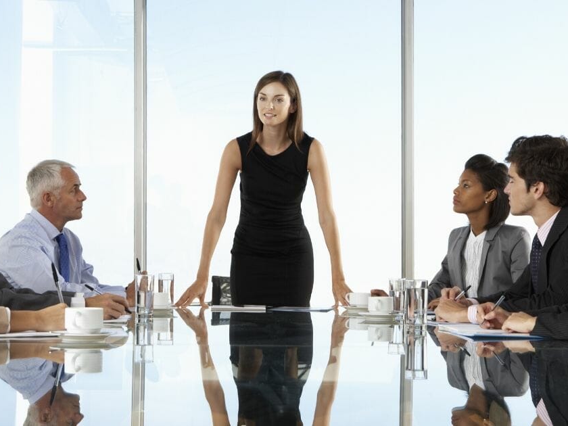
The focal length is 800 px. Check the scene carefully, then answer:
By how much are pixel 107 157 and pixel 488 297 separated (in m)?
3.20

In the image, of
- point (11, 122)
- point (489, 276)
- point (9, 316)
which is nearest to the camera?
point (9, 316)

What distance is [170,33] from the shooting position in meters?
5.57

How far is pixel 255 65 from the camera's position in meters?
5.60

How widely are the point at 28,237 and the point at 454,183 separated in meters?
3.28

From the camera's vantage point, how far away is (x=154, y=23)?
5.55 meters

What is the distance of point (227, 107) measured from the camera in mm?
5599

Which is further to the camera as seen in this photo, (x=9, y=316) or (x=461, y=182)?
(x=461, y=182)

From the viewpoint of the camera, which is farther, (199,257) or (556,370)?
(199,257)

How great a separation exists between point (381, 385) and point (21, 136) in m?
4.64

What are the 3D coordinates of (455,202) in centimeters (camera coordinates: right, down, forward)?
(78, -5, 369)

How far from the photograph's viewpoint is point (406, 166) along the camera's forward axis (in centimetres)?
553

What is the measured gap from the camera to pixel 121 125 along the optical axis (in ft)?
18.0

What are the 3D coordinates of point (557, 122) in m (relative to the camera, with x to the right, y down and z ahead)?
(1.88, -0.63, 5.57)

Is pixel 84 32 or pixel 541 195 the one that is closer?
pixel 541 195

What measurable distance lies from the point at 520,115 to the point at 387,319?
3.48m

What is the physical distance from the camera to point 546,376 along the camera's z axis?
137cm

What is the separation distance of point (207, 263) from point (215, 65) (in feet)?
8.46

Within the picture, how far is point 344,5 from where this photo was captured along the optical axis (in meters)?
5.61

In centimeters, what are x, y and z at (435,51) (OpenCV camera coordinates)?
(105, -112, 558)

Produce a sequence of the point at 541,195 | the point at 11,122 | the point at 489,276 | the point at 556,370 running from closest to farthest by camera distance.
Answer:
the point at 556,370 < the point at 541,195 < the point at 489,276 < the point at 11,122

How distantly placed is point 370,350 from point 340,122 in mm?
3979

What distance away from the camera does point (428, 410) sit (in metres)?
1.07
